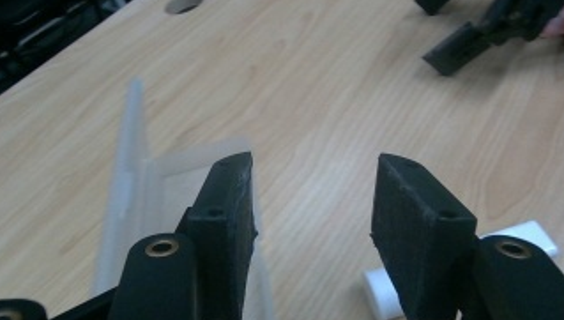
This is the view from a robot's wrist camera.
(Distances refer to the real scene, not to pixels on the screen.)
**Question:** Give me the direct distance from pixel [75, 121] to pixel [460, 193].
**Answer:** 325 mm

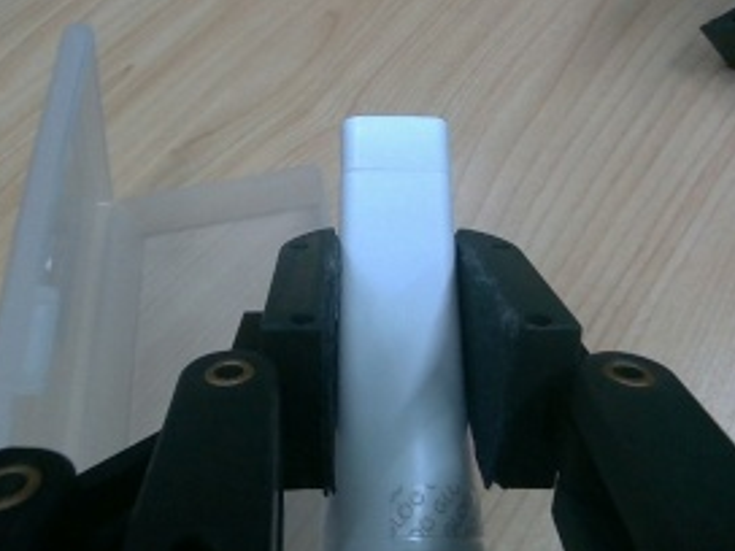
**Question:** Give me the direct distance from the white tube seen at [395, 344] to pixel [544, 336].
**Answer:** 26 mm

